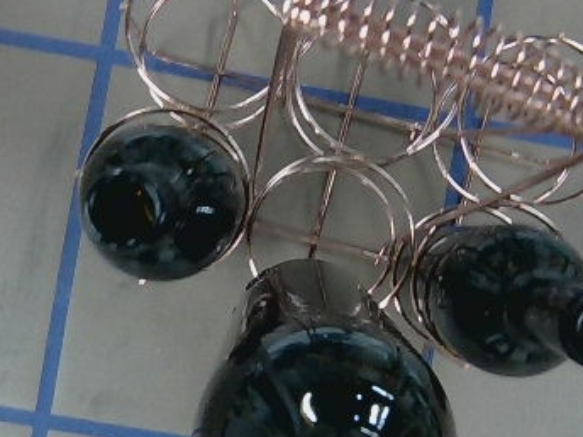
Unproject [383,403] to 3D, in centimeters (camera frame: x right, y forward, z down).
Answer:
(2.3, 18.9, 4.5)

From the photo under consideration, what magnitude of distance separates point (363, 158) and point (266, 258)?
0.09 meters

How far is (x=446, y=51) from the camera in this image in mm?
190

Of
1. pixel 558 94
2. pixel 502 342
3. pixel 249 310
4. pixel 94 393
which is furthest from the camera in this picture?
pixel 94 393

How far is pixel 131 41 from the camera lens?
1.655 feet

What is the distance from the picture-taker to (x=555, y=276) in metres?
0.32

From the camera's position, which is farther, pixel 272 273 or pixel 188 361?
pixel 188 361

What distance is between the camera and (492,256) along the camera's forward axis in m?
0.35

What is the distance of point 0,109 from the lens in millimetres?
499

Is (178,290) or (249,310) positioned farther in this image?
(178,290)

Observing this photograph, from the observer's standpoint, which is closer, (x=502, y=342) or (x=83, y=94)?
(x=502, y=342)

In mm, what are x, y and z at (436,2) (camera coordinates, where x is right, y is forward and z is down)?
(94, 515, -140)

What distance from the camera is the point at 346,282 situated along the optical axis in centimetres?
31.2

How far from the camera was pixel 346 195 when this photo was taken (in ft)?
1.67

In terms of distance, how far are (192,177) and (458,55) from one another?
0.520ft

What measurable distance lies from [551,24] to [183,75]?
0.24 m

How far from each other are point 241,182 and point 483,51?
0.19 meters

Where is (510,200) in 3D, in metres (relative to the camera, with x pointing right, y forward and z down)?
(0.140, 0.503, -0.011)

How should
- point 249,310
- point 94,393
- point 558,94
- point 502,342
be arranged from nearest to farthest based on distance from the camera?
point 558,94 → point 249,310 → point 502,342 → point 94,393

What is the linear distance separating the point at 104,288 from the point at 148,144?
0.19 m

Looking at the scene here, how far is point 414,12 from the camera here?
1.686 ft

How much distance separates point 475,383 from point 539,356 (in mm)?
186

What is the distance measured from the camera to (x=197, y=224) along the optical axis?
323 millimetres
